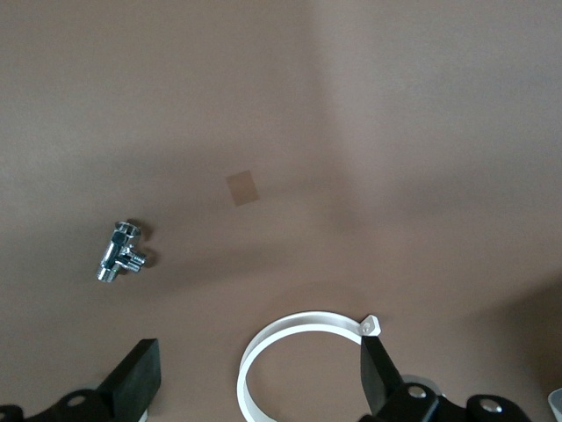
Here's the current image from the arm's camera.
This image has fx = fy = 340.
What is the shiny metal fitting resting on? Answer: A plain beige-brown surface
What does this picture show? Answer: A shiny metal fitting and a small brown square mark are on a plain beige-brown surface, with black gripper parts and a curved white band at the bottom of the view.
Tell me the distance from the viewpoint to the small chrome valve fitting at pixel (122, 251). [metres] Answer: 0.318 m
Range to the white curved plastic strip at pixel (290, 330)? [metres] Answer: 0.340 m
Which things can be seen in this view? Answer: A chrome fitting, a small brown square, a curved white band, and black gripper parts with metal screws are in view.
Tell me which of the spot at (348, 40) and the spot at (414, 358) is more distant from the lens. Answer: The spot at (414, 358)
